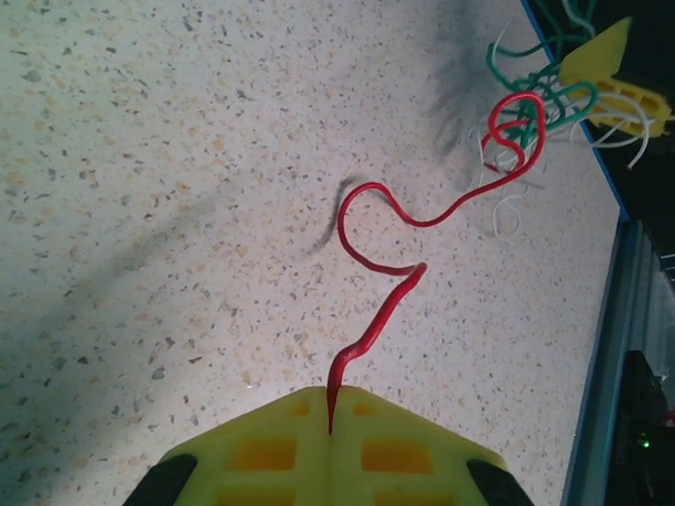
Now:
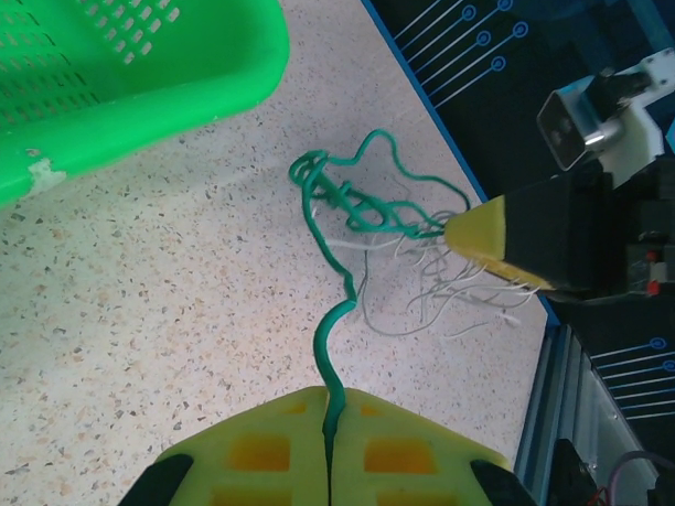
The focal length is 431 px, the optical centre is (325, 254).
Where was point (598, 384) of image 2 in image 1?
[667, 286]
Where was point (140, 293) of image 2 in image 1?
[83, 175]
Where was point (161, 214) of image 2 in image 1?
[111, 50]
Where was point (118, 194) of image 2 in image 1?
[29, 10]
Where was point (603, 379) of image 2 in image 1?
[672, 281]
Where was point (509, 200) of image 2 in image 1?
moved
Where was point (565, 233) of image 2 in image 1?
out of view
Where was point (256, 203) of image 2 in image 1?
[264, 44]
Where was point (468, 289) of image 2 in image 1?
[539, 176]
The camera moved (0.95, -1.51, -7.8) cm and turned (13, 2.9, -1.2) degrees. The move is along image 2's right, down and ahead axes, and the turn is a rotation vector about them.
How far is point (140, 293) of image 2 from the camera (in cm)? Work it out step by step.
In image 1: (83, 175)
Lens distortion: small
With the camera's turn undone = (83, 175) rotated by (-13, -2.9, 1.2) degrees = (59, 267)
Parallax in x = 59 - 140 = -81 px
Pixels from centre = 59 - 325 = -266 px
Depth = (focal length × move right - pixels from centre × move ahead) / parallax = (431 × 0.95 - (-266) × (-7.8)) / (-81) = (409.45 - 2074.8) / (-81) = -1665.35 / (-81) = 20.6 cm
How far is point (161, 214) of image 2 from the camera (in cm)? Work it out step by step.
In image 1: (111, 50)
Lens distortion: small
With the camera's turn undone = (111, 50) rotated by (-13, -2.9, 1.2) degrees = (104, 152)
Parallax in y = 152 - 214 = -62 px
Pixels from centre = 152 - 254 = -102 px
Depth = (focal length × move down - pixels from centre × move ahead) / parallax = (431 × (-1.51) - (-102) × (-7.8)) / (-62) = (-650.81 - 795.6) / (-62) = -1446.41 / (-62) = 23.3 cm
